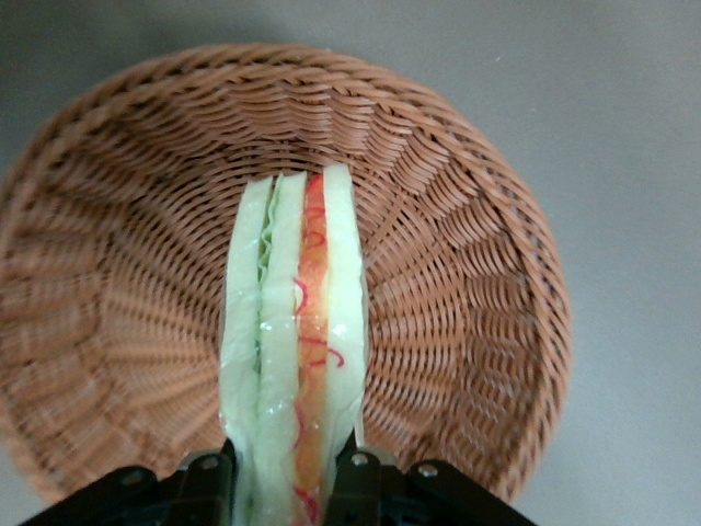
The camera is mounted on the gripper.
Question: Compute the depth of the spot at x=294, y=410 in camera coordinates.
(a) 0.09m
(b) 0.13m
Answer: b

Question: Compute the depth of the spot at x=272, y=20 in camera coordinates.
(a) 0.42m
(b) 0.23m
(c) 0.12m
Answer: b

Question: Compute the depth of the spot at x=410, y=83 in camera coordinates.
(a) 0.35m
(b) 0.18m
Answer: b

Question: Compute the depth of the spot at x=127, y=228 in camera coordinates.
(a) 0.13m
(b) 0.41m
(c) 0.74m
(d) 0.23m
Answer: d

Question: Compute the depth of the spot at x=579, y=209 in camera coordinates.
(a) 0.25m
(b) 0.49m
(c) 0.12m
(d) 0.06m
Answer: a

